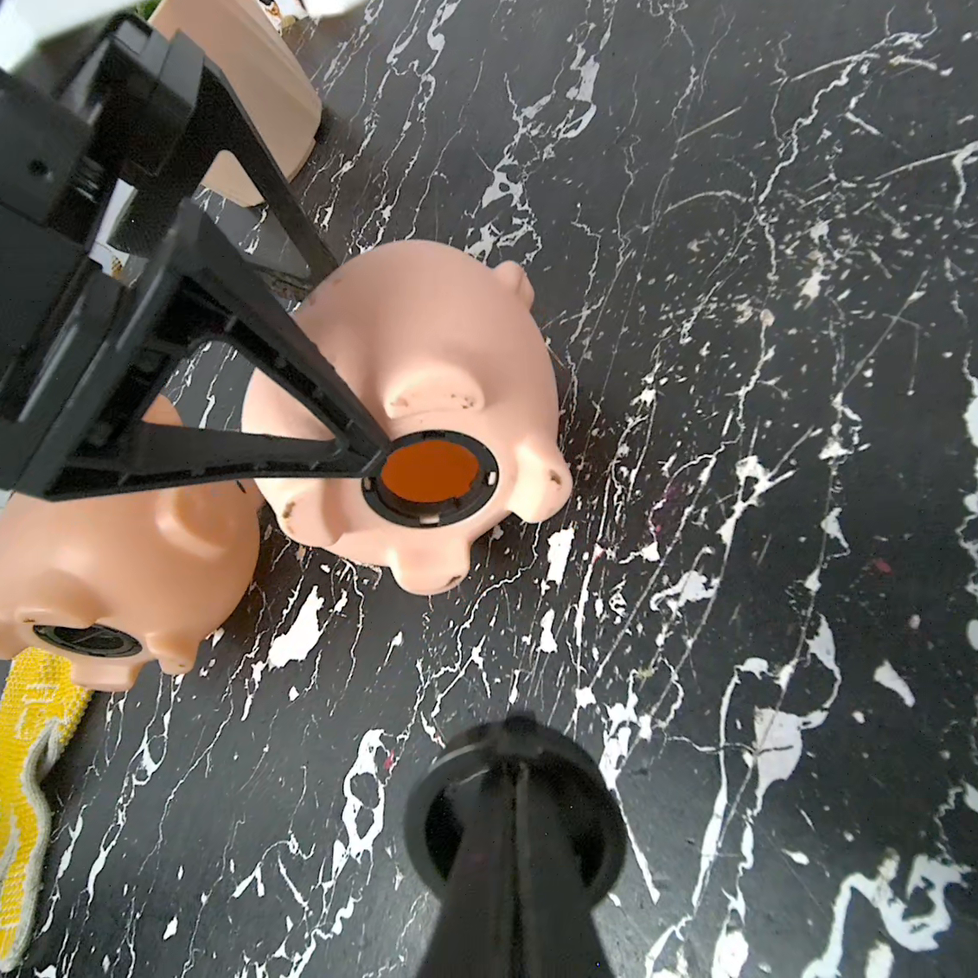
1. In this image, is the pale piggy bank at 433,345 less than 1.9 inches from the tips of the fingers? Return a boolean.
false
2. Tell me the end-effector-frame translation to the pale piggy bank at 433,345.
left by 1.0 inches, up by 1.7 inches, forward by 4.0 inches
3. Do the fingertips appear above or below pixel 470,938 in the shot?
above
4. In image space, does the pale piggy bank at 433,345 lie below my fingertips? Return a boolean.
false
